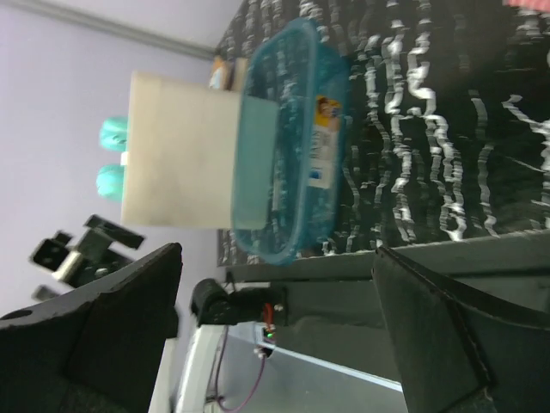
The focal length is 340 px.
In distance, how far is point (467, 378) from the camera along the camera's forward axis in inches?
2.99

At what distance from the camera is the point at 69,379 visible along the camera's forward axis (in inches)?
2.83

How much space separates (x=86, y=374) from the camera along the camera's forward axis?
7.8 centimetres

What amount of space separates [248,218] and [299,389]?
0.319 m

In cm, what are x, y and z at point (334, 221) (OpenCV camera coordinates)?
(8.6, 1.7, 51.5)

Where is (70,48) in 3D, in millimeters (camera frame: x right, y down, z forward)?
(-563, -436, 898)

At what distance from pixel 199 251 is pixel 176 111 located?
463 mm

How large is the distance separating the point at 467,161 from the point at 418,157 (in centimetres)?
6.0

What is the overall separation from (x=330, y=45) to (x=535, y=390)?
0.578 metres

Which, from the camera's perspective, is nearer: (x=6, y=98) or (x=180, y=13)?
(x=6, y=98)

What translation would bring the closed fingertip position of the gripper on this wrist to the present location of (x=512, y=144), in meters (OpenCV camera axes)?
(0.214, -0.079, 0.153)

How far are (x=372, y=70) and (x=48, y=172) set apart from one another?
31.25 inches

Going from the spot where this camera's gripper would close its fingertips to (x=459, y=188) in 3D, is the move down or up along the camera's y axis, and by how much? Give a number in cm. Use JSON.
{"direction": "up", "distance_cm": 4.2}

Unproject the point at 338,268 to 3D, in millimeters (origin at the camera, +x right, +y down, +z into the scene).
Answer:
(90, 88, 505)

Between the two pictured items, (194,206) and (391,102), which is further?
(194,206)

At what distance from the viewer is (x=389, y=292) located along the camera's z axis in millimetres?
129

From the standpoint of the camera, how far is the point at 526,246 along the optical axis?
0.289 meters

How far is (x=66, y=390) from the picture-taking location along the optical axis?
0.234 ft

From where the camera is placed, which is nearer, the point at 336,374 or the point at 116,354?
the point at 116,354

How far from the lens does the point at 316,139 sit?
458 millimetres

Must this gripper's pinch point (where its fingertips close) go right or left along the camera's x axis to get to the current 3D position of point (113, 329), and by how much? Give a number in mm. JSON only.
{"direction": "left", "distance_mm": 43}

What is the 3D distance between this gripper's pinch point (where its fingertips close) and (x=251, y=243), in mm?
458

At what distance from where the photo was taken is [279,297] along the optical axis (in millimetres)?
631

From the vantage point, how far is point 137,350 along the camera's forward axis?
0.105 metres

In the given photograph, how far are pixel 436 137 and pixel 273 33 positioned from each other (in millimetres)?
509

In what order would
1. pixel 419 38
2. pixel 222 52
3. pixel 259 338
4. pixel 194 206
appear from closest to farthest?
pixel 419 38 < pixel 194 206 < pixel 259 338 < pixel 222 52

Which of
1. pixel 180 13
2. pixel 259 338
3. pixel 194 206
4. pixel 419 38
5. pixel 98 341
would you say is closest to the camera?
pixel 98 341
